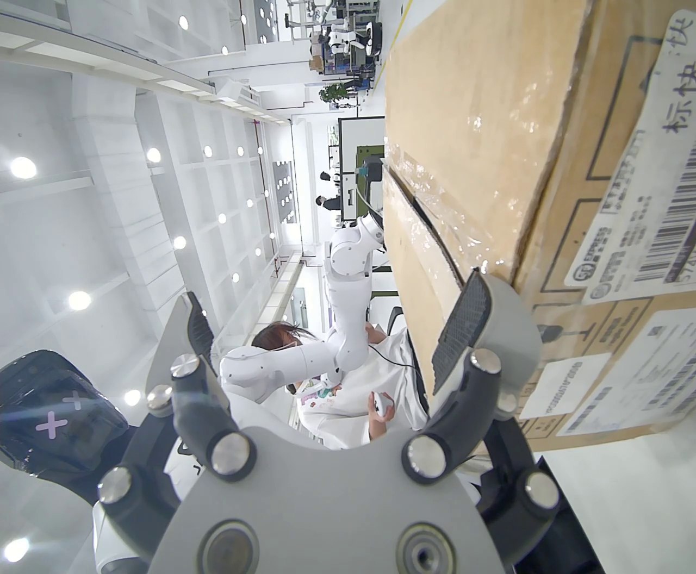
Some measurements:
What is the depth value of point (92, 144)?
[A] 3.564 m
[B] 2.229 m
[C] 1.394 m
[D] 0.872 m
A
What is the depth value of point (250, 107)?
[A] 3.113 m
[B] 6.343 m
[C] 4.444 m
B
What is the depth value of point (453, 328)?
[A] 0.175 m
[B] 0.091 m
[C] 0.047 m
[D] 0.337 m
B
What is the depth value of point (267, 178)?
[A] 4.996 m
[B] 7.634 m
B
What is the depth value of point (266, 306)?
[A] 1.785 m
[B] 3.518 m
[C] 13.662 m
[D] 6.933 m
D
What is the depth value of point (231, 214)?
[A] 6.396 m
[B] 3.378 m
A
